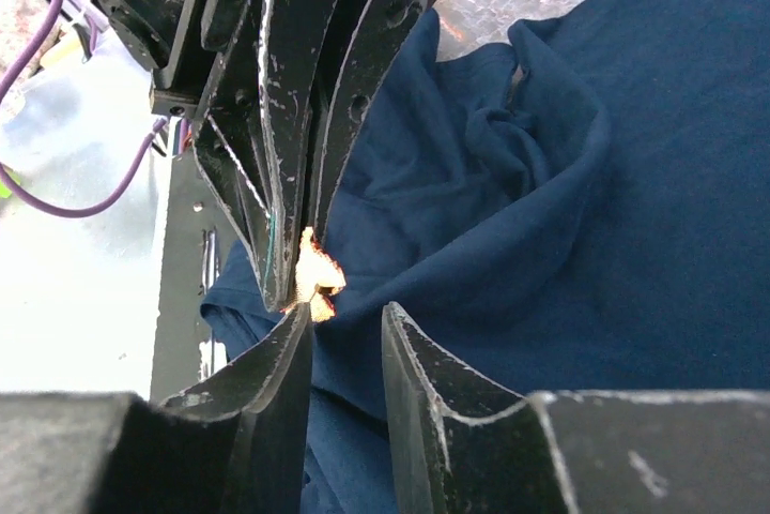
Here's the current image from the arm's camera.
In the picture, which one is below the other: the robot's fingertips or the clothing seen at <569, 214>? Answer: the robot's fingertips
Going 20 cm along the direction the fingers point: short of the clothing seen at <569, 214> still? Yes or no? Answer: no
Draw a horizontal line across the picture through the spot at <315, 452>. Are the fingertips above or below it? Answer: above
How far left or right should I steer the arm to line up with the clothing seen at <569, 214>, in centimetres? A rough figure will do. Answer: 12 cm to the right
